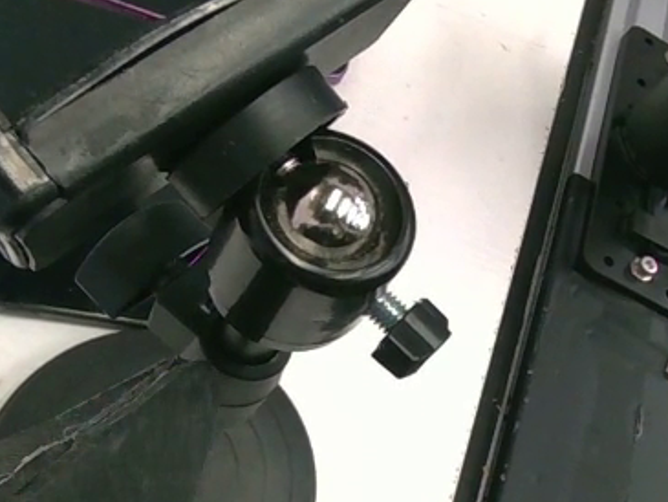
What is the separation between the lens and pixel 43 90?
1.108ft

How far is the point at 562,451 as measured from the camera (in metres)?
0.341

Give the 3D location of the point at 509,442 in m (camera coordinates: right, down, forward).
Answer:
(0.077, 0.083, 0.337)

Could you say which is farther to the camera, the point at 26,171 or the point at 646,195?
the point at 646,195

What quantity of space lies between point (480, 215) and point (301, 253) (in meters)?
0.286

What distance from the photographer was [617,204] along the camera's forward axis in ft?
1.354

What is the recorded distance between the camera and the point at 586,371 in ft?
1.199

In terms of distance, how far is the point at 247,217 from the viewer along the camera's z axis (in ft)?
0.375

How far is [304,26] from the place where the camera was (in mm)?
109

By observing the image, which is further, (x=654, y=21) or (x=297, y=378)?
(x=654, y=21)

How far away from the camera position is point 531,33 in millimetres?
460

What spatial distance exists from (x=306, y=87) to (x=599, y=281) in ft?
1.024

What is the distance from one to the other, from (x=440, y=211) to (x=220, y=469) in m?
0.164

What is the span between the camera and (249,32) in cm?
10.7

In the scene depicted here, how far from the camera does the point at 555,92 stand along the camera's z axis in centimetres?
44.5

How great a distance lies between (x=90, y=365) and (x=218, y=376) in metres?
0.151

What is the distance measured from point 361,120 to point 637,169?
0.506 feet

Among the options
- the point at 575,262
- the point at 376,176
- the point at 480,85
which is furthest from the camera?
the point at 480,85

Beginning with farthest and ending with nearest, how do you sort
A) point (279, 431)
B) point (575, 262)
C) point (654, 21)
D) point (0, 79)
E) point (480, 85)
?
1. point (654, 21)
2. point (480, 85)
3. point (575, 262)
4. point (0, 79)
5. point (279, 431)

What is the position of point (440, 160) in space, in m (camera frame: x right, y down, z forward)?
(0.054, -0.045, 0.395)

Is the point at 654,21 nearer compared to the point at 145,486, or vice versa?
the point at 145,486

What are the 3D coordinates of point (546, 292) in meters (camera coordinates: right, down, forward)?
(0.105, 0.020, 0.380)

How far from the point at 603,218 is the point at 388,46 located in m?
0.144
